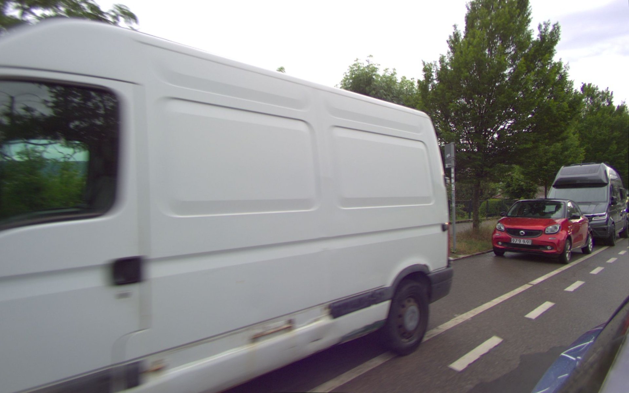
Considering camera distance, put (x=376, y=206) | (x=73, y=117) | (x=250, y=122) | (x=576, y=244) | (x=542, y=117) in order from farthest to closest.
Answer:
1. (x=542, y=117)
2. (x=576, y=244)
3. (x=376, y=206)
4. (x=250, y=122)
5. (x=73, y=117)

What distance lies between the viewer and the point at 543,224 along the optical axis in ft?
26.1

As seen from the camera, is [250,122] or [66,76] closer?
[66,76]

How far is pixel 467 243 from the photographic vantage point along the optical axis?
30.3ft

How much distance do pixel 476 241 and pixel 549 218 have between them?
97.9 inches

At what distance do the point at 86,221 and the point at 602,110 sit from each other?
27.2m

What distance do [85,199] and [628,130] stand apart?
87.6 feet

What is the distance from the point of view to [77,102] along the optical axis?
1.89 meters

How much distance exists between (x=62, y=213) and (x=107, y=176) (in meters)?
0.25

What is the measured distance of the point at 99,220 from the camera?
1549 mm

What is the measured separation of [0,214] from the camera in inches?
52.2

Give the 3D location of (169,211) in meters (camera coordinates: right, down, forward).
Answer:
(-0.76, 0.10, 1.77)

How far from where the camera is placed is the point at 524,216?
848 centimetres

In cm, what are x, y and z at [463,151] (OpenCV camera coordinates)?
(453, -118, 964)

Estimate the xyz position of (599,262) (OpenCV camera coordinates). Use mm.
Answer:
(6905, 1598, 7777)

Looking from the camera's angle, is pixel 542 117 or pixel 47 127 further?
pixel 542 117

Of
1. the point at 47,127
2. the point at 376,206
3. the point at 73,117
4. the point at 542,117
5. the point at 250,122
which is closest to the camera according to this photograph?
the point at 47,127

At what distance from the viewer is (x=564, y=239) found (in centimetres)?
760

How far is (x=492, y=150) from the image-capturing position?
35.1 feet

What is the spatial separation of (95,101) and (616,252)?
1245 cm

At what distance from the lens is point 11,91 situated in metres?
1.57

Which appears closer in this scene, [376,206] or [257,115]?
[257,115]

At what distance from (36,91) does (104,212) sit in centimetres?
66
